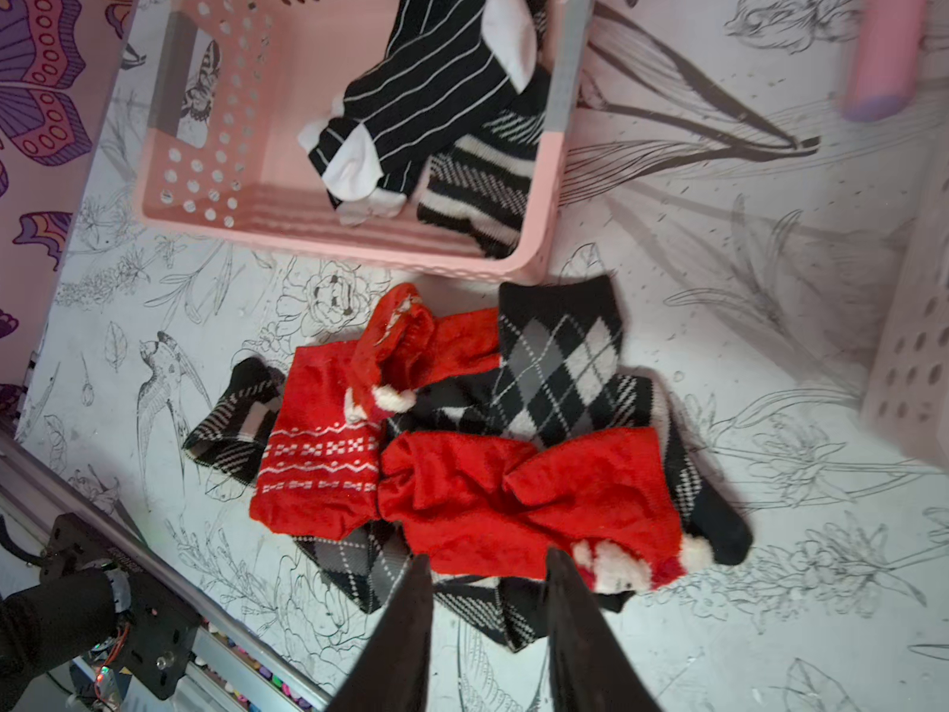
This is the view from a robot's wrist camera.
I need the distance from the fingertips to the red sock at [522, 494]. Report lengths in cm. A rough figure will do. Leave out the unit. 12
